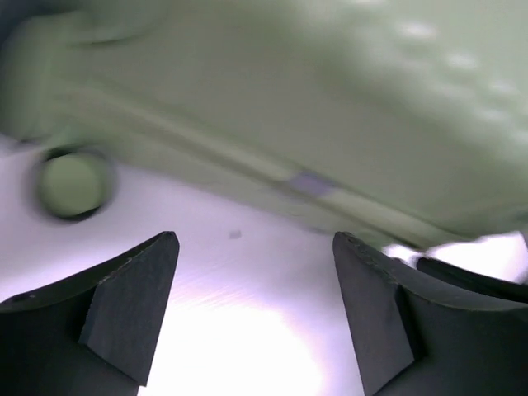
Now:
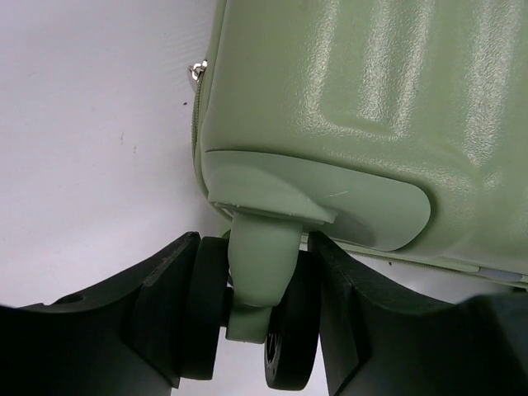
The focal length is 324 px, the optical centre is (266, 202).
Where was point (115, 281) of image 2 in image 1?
on the gripper
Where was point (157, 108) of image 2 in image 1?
out of view
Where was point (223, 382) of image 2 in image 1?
out of view
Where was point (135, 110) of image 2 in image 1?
out of view
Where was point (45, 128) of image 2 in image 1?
out of view
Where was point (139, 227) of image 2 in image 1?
out of view
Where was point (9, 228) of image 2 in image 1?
out of view
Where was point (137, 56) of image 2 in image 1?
out of view
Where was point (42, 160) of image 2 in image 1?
out of view
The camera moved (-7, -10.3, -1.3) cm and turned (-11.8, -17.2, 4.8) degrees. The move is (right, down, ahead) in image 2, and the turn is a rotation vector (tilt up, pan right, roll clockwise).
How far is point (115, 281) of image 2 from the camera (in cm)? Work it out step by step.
In image 1: it moves with the camera, so can't triangulate
Depth by eye: about 8.8 cm
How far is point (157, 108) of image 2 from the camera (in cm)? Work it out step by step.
In image 1: out of view, so can't triangulate
Depth by eye: about 31.8 cm
